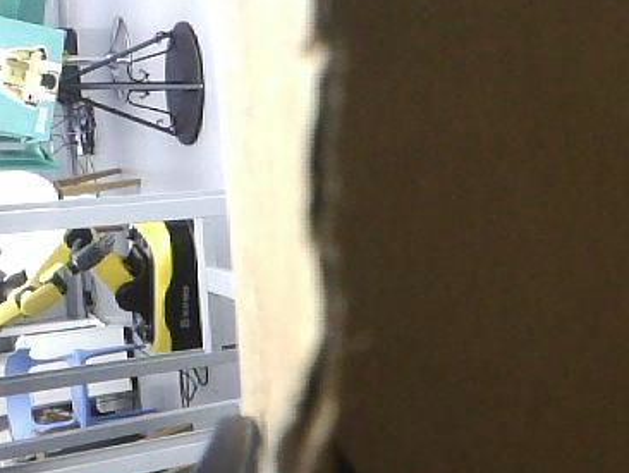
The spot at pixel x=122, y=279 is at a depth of 3.29 metres.
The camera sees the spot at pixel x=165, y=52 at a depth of 3.32 metres.
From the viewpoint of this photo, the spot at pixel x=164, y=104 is 3.38 metres away.
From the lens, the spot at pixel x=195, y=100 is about 3.16 metres away.
